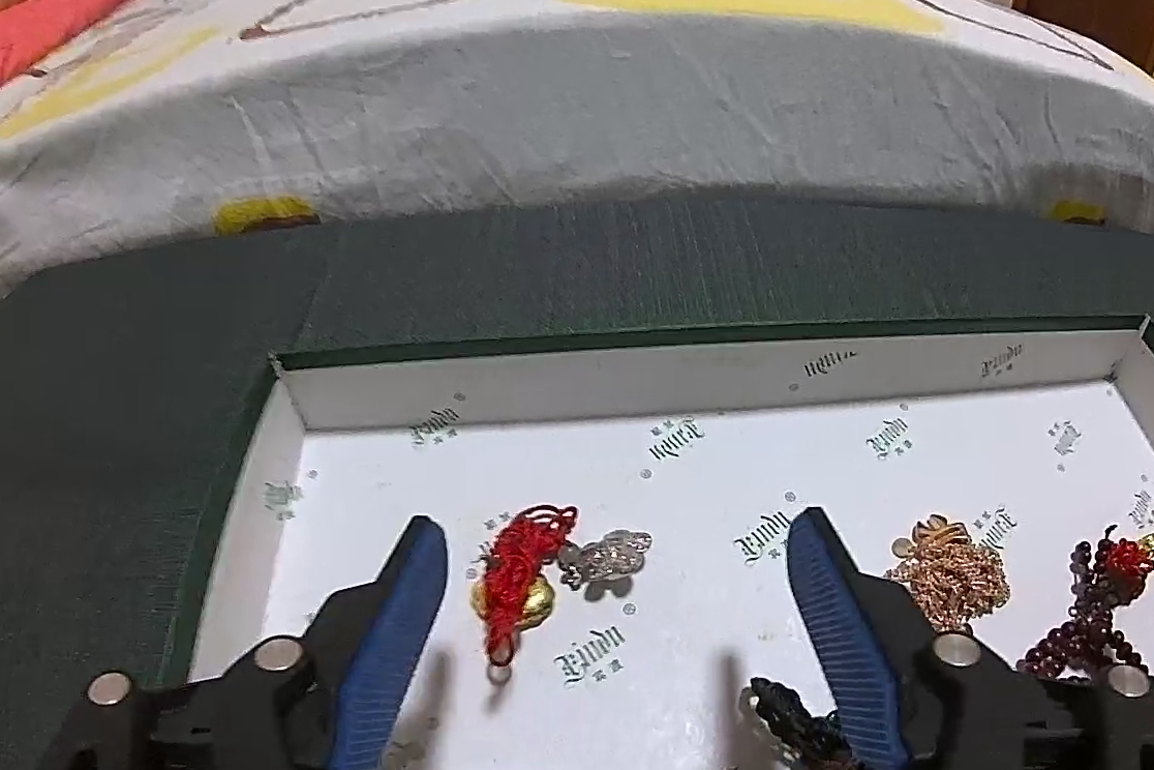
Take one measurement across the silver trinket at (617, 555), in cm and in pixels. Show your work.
Real size ≈ 2.6 cm
Opposite edges: (561, 572), (651, 545)
Size in the image = √((651 - 561)² + (572 - 545)²) = 94 px
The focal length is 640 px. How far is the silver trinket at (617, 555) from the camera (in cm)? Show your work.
Distance from the camera = focal length · real size / size in the image = 640 · 2.6 / 94 = 17.7 cm
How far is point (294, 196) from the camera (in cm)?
33.9
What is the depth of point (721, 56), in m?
0.321
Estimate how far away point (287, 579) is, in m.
0.158
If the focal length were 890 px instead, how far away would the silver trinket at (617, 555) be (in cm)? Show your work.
Distance from the camera = focal length · real size / size in the image = 890 · 2.6 / 94 = 24.6 cm
